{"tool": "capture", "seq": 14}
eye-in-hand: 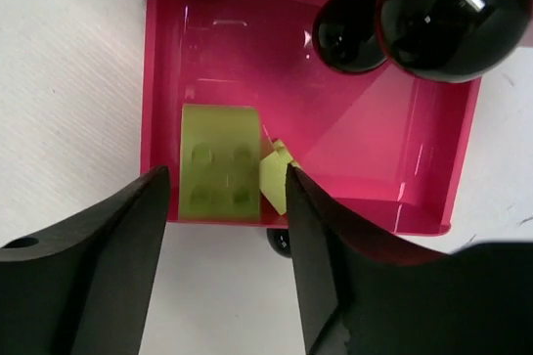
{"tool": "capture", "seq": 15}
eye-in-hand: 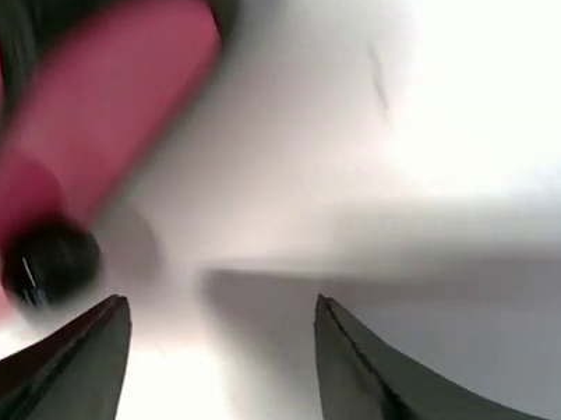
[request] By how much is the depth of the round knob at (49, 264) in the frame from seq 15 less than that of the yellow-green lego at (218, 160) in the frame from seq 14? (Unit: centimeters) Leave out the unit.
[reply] 3.9
